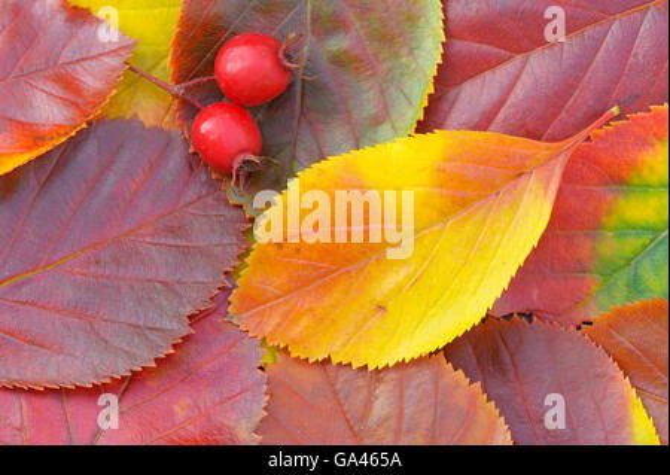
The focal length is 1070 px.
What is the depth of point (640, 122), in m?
0.198
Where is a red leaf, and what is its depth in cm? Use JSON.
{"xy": [375, 407], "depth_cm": 19.3}
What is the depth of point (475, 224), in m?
0.192
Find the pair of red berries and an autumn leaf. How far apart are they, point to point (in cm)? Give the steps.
Pair of red berries: pixel (243, 88), depth ≈ 19.0 cm
Autumn leaf: pixel (413, 271), depth ≈ 19.0 cm
Offset in the image plane ≈ 4.4 cm
Depth offset = 19.0 - 19.0 = 0.0 cm
Straight-line distance = sqrt(offset in the image plane^2 + depth offset^2) = sqrt(4.4^2 + 0.0^2) = 4.4 cm
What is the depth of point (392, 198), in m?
0.189
